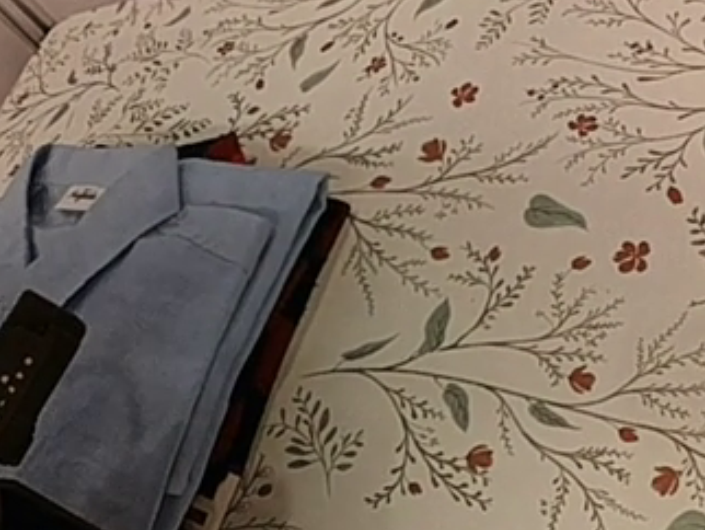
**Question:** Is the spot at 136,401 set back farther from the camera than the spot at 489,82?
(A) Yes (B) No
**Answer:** B

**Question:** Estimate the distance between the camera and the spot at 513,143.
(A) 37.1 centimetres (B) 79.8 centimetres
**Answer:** A

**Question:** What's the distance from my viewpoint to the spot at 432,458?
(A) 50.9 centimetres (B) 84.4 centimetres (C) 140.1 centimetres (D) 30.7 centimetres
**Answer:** D

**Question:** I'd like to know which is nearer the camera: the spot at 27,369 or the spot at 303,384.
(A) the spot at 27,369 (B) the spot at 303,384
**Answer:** A

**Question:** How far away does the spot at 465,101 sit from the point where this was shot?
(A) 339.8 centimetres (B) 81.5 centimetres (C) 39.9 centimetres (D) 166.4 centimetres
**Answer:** C

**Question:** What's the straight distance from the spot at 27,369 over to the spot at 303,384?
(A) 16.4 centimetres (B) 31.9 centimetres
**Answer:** A

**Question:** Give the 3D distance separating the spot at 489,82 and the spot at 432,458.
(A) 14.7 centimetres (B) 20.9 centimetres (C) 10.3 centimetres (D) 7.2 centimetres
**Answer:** B

